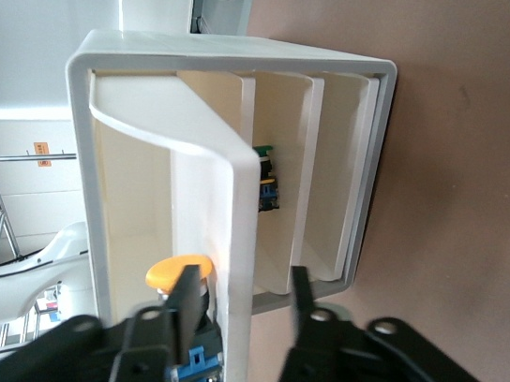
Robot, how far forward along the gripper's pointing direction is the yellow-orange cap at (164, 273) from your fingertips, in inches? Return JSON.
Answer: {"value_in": 0.6}
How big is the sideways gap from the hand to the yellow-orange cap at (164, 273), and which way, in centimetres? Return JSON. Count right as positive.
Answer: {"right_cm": -4.0}
